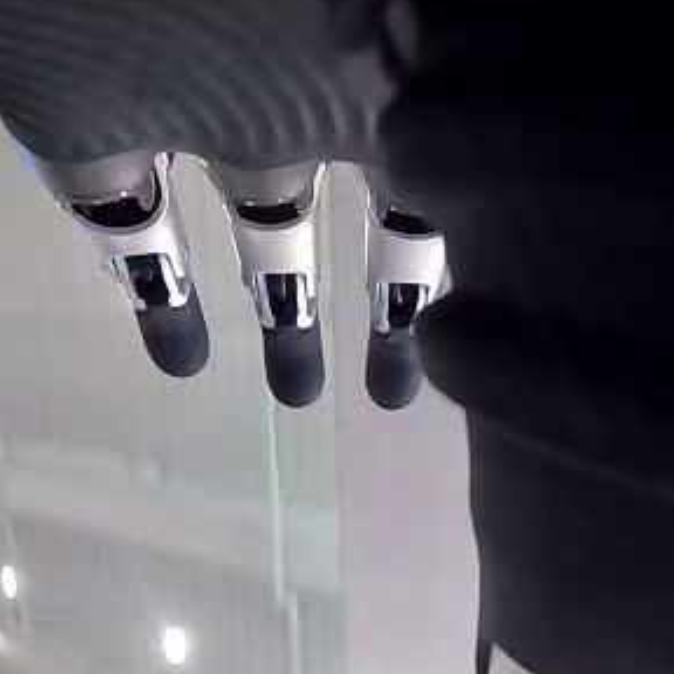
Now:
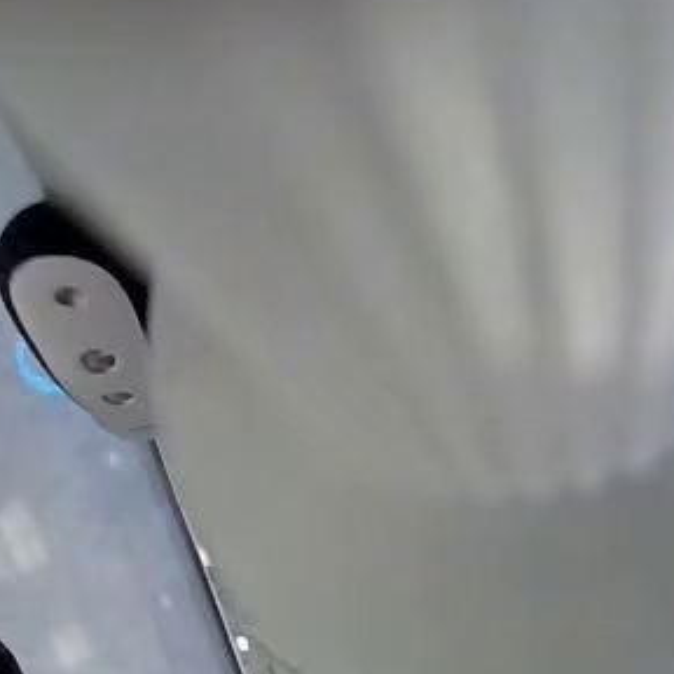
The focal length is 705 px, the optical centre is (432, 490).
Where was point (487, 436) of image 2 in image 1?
out of view
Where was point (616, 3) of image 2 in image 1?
out of view
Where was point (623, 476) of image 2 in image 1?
out of view
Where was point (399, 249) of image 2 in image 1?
out of view
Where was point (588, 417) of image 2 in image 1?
out of view
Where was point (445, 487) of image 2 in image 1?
out of view
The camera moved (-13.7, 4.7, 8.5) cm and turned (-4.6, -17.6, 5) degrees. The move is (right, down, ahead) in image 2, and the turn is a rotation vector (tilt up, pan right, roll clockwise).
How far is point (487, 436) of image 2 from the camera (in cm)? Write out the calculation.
Match in image 1: out of view, so can't triangulate
Estimated depth ≈ 8.2 cm
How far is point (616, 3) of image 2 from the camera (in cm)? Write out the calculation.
Match in image 1: out of view, so can't triangulate
Estimated depth ≈ 6.3 cm
